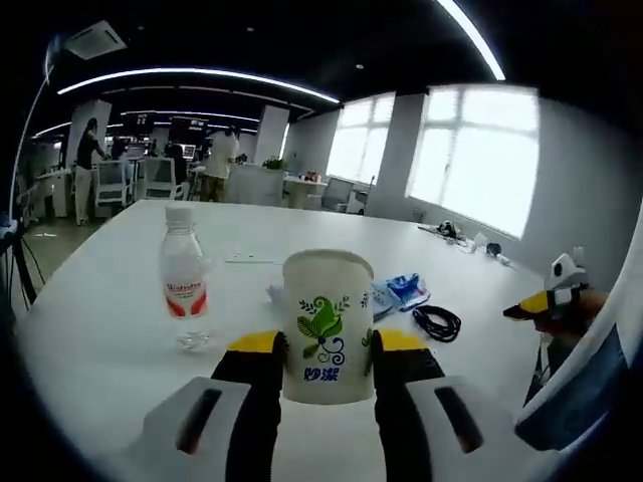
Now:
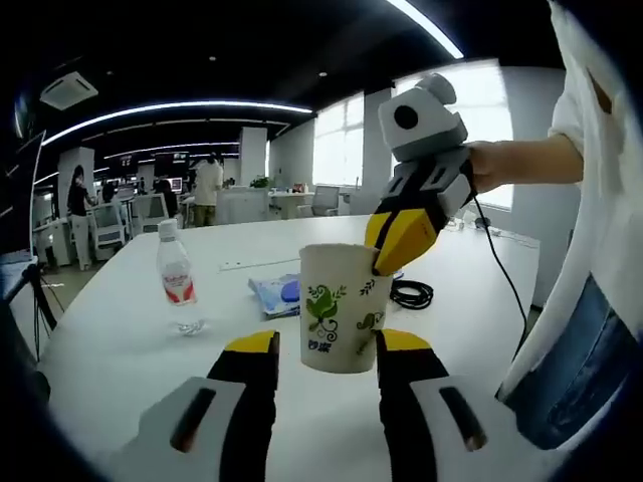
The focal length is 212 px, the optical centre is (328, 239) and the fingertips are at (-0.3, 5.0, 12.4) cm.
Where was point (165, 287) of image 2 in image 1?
[167, 295]
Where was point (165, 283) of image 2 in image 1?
[168, 291]
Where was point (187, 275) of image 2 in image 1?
[199, 283]
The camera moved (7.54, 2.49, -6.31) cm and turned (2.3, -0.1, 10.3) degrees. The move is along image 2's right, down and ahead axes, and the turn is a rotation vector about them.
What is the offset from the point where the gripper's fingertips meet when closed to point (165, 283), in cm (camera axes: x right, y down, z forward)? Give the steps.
Match in image 1: (168, 291)
Lens distortion: too large to triangulate
Estimated depth: about 22.4 cm
Right of the camera: about -22.5 cm
Down from the camera: about 6.2 cm
From the fingertips = (right, down, depth) - fingertips = (-22.5, 6.2, 22.4) - (-0.3, 5.0, 12.4) = (-22.2, 1.2, 10.0) cm
Between the fingers? no
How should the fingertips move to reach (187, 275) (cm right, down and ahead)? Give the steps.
Match in image 1: (199, 283)
Lens distortion: large, but it mostly cancels out here
With the camera's turn undone = (199, 283) rotated by (-2.3, 0.1, -10.3) degrees = (209, 315)
Disparity in y = 315 - 275 = 40 px
Pixels from centre = 315 - 239 = 76 px
Depth = (focal length * move down - pixels from centre * move ahead) / disparity = (212 * 2.49 - 76 * (-6.31)) / 40 = (527.88 - (-479.56)) / 40 = 1007.44 / 40 = 25.2 cm
Right of the camera: about -20.2 cm
Down from the camera: about 5.3 cm
From the fingertips = (right, down, depth) - fingertips = (-20.2, 5.3, 25.2) - (-0.3, 5.0, 12.4) = (-19.9, 0.3, 12.8) cm
Between the fingers? no
